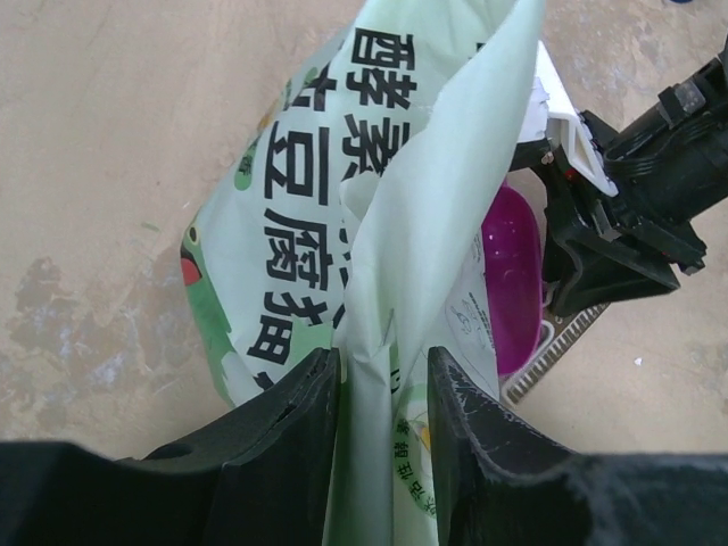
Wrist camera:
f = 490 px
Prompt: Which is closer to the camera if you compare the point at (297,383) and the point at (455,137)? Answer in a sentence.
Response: The point at (297,383) is nearer the lens.

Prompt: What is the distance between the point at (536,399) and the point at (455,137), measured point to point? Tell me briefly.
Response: Best guess: 25.3 cm.

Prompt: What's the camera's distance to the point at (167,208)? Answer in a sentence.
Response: That's 35.2 cm.

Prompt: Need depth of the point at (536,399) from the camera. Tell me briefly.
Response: 33.1 cm.

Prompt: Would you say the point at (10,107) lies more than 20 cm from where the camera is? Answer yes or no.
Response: Yes.

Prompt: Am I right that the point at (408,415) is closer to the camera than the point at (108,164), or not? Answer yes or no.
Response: Yes.

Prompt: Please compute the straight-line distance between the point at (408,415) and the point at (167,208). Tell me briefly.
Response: 27.5 cm

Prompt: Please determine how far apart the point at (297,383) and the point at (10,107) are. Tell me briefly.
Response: Around 37.1 cm.

